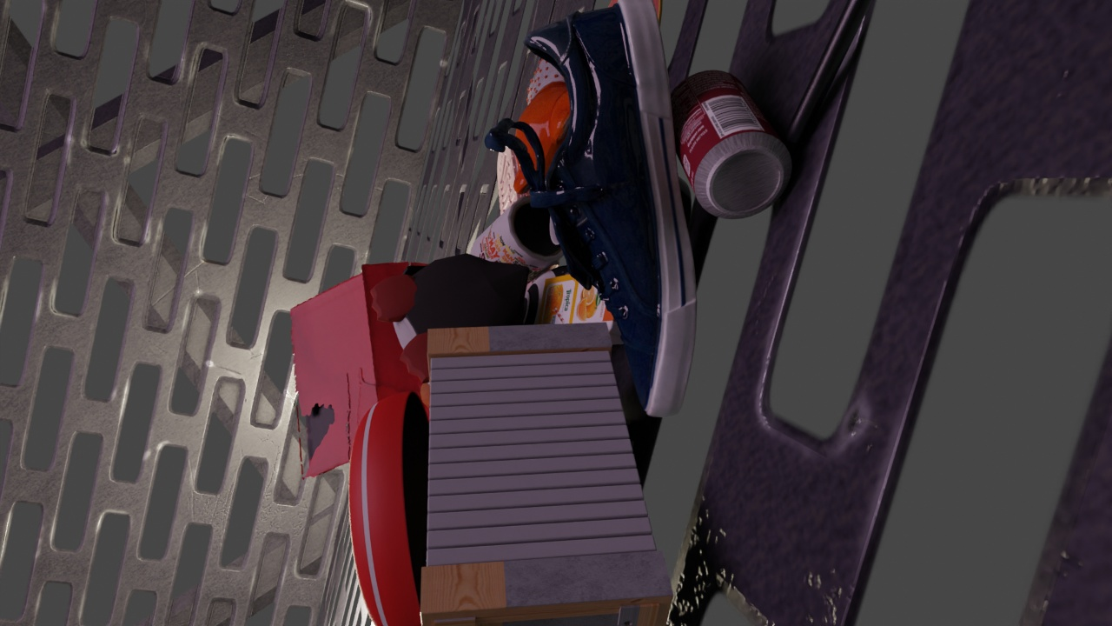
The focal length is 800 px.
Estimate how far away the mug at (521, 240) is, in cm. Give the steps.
Edges: (471, 255), (529, 198)
Real size across the view ≈ 8.7 cm
Size in pixels = √((529 − 471)² + (255 − 198)²) = 81 px
Depth = focal length × real size ÷ size in pixels = 800 × 8.7 ÷ 81 = 85.9 cm
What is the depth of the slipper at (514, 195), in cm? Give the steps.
Edges: (497, 156), (550, 268)
Real size across the view ≈ 15.2 cm
Size in pixels = √((550 − 497)² + (268 − 156)²) = 124 px
Depth = focal length × real size ÷ size in pixels = 800 × 15.2 ÷ 124 = 98.1 cm
